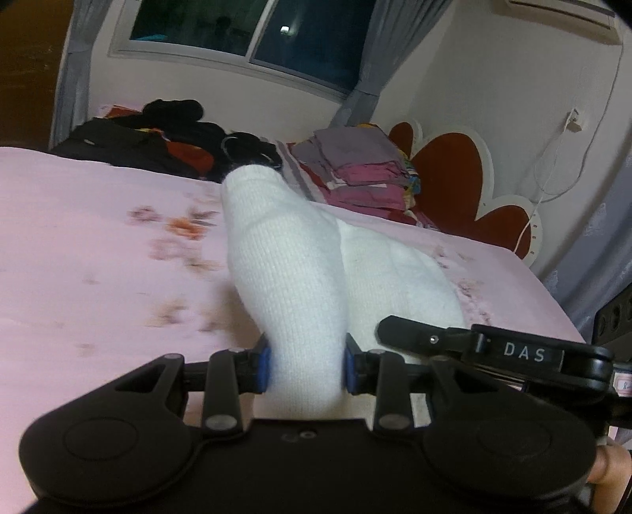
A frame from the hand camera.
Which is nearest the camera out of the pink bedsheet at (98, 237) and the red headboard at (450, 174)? the pink bedsheet
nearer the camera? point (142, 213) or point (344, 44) point (142, 213)
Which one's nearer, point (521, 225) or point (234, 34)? point (521, 225)
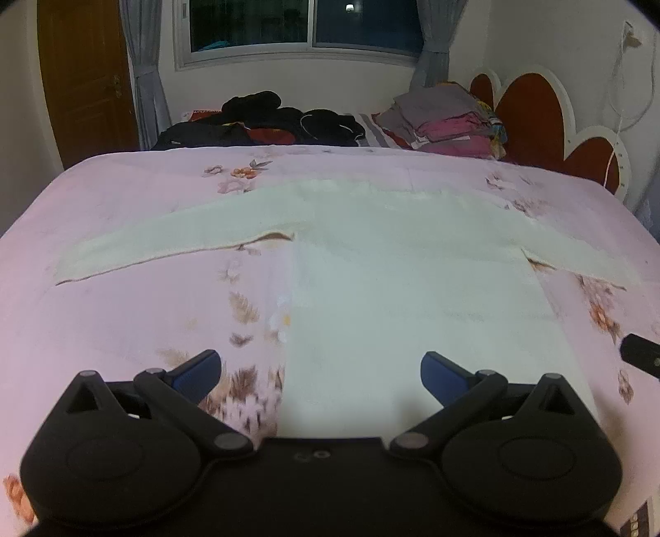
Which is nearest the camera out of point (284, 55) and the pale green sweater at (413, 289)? the pale green sweater at (413, 289)
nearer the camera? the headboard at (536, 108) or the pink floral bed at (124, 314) the pink floral bed
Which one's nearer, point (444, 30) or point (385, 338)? point (385, 338)
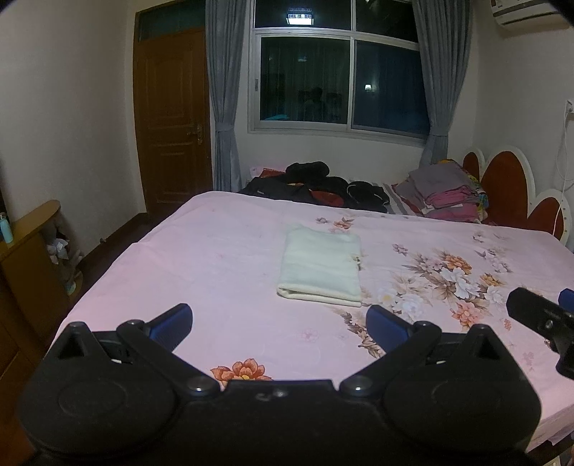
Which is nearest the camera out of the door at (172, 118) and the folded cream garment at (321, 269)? the folded cream garment
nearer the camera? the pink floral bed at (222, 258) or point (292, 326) point (292, 326)
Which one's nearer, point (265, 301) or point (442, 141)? point (265, 301)
